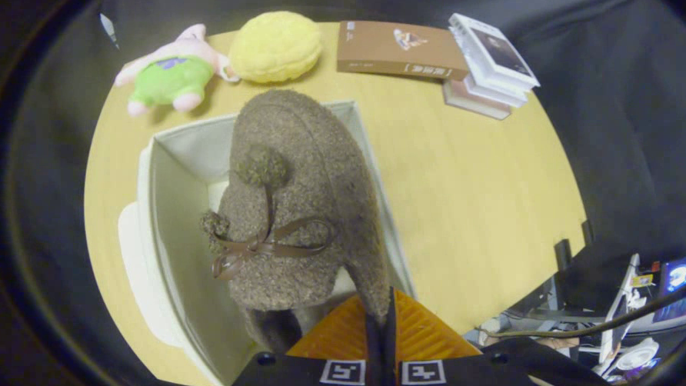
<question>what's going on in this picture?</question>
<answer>a gripper with orange fingers is at a fuzzy brown item with a bow and pom-poms over a pale bin on a round table, with a plush toy, a yellow cushiony thing and some boxes or books behind it.</answer>
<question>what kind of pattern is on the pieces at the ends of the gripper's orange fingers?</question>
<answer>black and white square markers</answer>
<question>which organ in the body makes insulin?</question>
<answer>the pancreas</answer>
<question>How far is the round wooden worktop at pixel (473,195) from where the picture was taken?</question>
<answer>40.4 cm</answer>
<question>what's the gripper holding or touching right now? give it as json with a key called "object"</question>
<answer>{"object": "fuzzy brown hat or slipper-like item"}</answer>
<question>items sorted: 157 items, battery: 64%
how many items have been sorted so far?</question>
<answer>157 items have been sorted so far.</answer>
